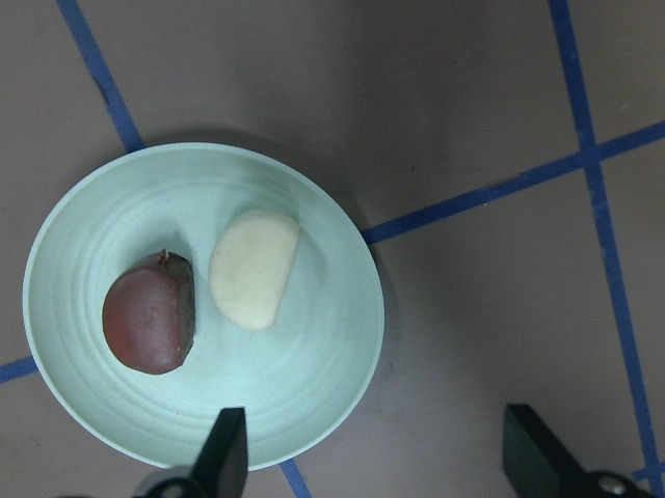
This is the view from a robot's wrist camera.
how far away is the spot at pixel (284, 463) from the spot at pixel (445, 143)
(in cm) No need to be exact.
23 centimetres
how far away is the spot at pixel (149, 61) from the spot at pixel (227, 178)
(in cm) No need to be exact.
7 centimetres
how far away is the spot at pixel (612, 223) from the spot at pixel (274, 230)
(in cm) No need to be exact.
20 centimetres
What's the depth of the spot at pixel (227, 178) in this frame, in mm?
264 millimetres
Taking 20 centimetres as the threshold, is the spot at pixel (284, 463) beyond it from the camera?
yes
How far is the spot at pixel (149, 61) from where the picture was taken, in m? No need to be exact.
0.25 metres
